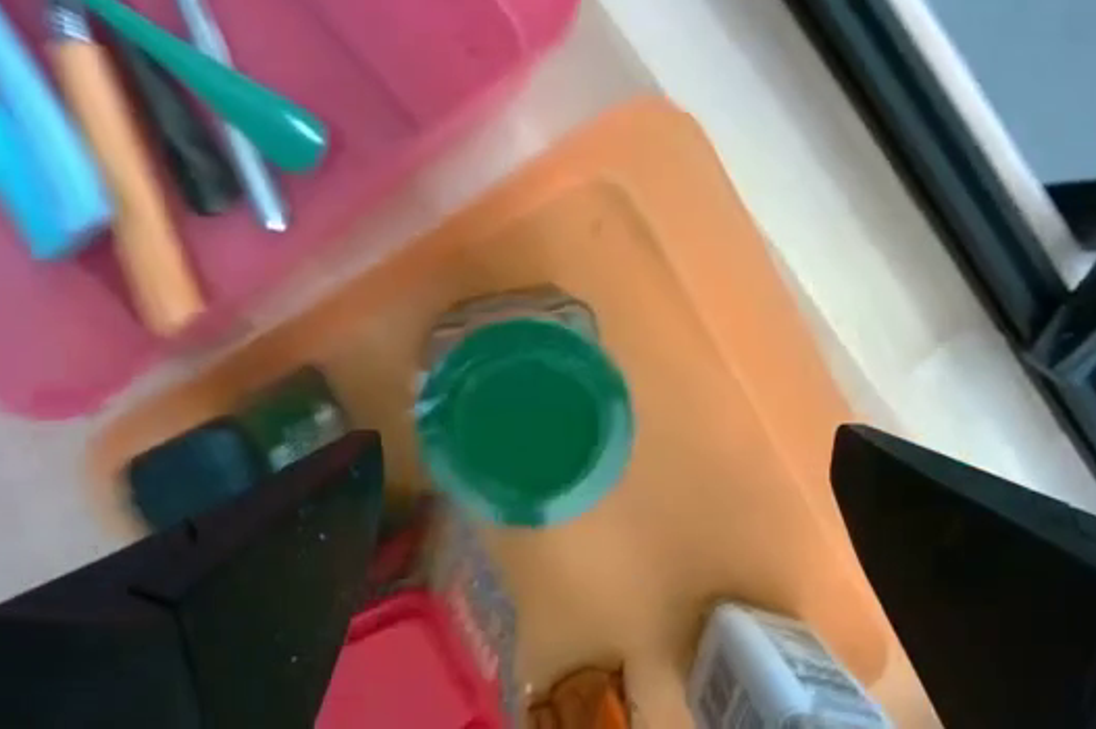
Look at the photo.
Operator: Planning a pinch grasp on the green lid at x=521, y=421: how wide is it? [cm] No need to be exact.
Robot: 4 centimetres
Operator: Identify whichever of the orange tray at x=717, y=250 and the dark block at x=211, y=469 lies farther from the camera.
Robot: The orange tray
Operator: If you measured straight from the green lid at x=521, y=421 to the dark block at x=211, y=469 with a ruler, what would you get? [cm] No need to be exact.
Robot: 8 centimetres
